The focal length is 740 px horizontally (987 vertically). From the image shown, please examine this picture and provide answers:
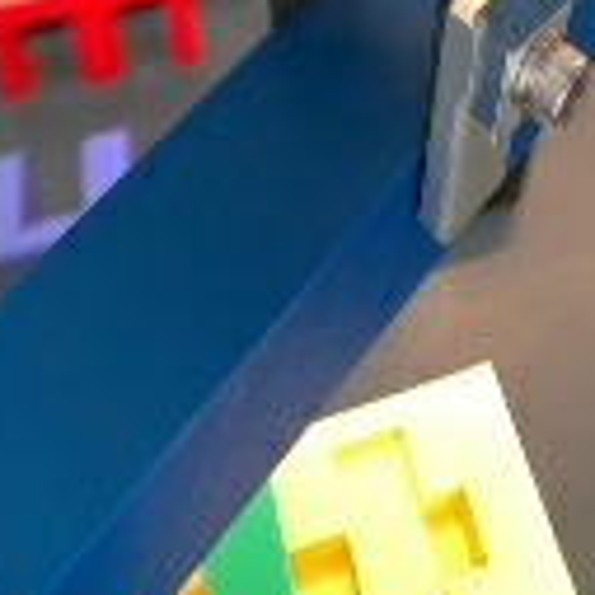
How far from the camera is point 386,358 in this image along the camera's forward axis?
18.61 inches

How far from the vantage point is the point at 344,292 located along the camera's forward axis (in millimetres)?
128

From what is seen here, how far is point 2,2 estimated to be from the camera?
53.0 cm

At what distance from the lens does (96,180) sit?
1.648ft

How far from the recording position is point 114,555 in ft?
0.36

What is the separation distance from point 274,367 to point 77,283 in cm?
3.3

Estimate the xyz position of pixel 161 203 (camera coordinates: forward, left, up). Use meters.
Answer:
(0.125, 0.023, 0.012)

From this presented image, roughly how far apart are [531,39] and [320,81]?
4.3 centimetres

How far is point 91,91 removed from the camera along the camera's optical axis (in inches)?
22.90

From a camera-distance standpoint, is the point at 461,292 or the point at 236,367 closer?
the point at 236,367

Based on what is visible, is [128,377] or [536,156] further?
[536,156]

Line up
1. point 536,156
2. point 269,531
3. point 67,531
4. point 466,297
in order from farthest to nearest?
1. point 536,156
2. point 466,297
3. point 269,531
4. point 67,531

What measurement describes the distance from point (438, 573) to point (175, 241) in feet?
0.92

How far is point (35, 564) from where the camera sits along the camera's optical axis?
101 mm

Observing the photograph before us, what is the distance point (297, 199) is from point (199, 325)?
0.077 ft

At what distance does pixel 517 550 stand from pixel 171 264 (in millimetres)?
291

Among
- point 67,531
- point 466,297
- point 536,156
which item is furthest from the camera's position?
point 536,156

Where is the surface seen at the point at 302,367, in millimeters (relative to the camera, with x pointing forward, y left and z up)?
(129, -1, -9)

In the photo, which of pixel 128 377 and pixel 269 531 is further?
pixel 269 531

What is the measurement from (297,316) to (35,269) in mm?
43

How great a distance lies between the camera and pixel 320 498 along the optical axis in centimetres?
37.6

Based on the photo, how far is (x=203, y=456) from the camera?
11.6 cm

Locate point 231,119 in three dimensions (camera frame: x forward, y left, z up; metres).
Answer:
(0.132, 0.012, 0.024)
